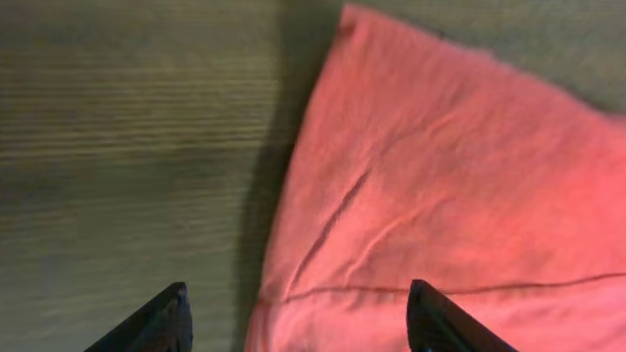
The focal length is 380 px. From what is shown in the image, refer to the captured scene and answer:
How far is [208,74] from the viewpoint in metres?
0.131

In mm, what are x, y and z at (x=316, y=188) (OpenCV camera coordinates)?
(1, 4, 141)

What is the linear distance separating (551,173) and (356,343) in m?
0.110

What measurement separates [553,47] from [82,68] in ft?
0.613

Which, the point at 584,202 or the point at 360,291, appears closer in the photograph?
the point at 360,291

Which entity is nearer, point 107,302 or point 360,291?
point 107,302

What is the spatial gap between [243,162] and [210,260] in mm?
36

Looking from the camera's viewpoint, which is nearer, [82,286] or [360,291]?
[82,286]

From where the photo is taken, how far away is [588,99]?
16.9 centimetres

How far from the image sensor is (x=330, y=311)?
5.63 inches

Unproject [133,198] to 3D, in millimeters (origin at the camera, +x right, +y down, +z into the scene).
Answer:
(-61, 8, 126)

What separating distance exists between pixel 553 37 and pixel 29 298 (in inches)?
8.84

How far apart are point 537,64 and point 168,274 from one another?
0.171 meters

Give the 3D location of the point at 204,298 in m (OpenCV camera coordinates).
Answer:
(-0.038, 0.043, 0.133)

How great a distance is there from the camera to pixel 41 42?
0.119 meters

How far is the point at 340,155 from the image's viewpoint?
0.143 metres

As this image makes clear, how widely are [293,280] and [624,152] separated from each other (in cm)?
16.0

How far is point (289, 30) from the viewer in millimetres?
138

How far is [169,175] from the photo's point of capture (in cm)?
12.9

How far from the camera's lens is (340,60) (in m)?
0.141

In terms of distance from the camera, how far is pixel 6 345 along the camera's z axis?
4.67 inches
